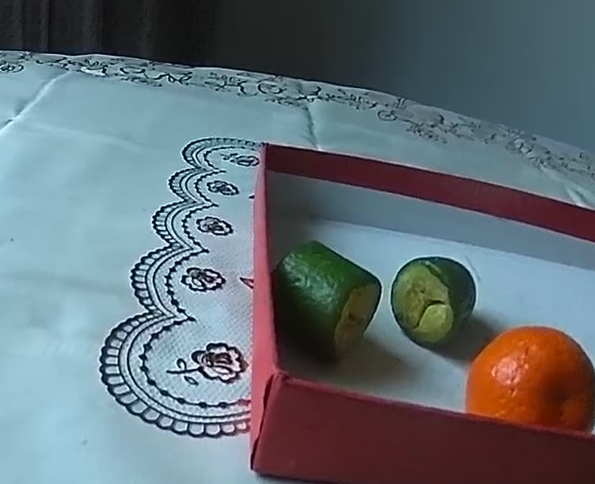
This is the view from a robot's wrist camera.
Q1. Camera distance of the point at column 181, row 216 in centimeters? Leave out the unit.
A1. 31.7

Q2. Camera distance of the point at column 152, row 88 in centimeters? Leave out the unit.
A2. 51.2

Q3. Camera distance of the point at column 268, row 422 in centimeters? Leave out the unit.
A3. 16.8

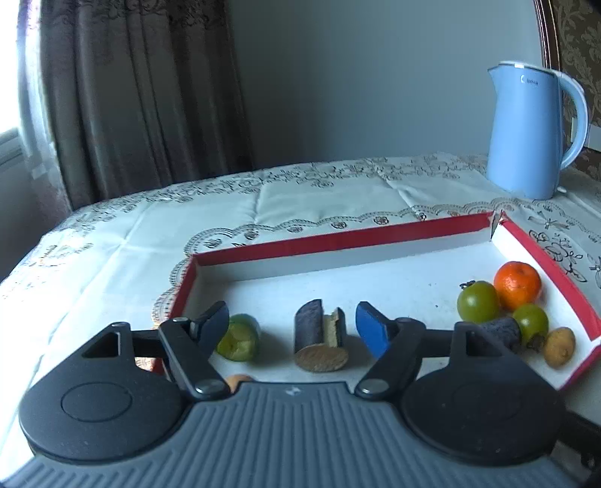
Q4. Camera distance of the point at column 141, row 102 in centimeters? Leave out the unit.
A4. 67.6

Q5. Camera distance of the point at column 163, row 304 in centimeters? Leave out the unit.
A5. 24.0

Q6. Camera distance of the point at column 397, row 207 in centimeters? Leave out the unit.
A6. 35.6

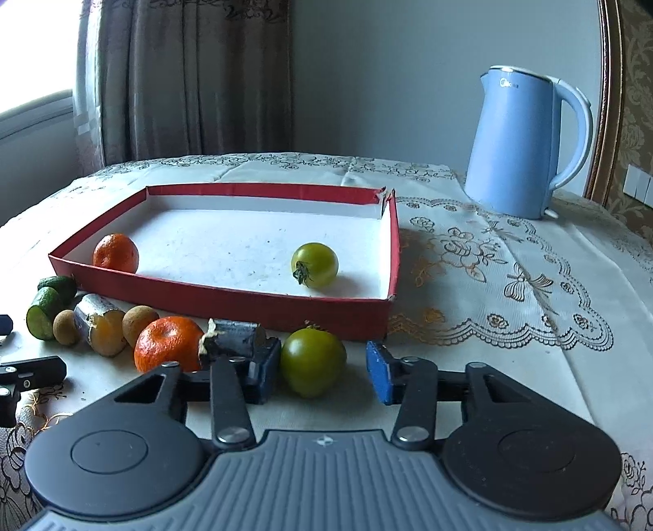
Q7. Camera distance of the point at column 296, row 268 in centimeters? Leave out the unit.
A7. 22.0

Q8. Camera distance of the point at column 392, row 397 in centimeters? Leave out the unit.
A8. 9.2

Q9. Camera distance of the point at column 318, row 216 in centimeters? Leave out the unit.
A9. 33.7

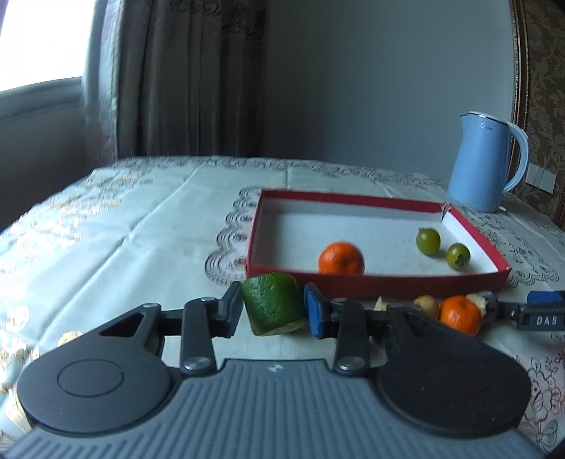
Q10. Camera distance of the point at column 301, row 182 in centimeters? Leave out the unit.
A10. 52.8

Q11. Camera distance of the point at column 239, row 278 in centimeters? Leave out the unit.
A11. 25.5

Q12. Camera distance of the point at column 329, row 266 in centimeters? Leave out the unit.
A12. 23.0

